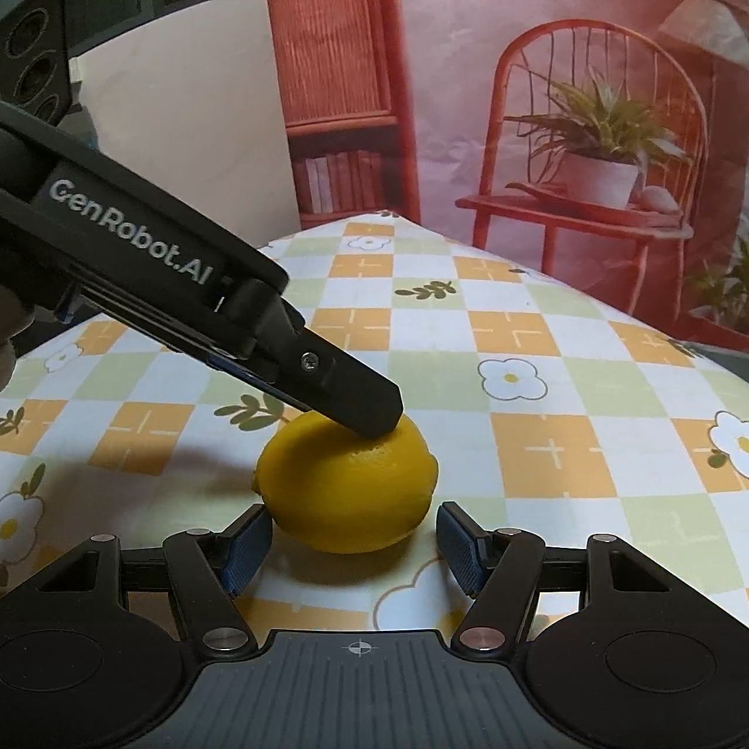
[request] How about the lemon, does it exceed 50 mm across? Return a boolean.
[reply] false
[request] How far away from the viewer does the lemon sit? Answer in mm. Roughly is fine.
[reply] Approximately 118 mm.
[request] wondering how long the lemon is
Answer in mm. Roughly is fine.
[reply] 56 mm.
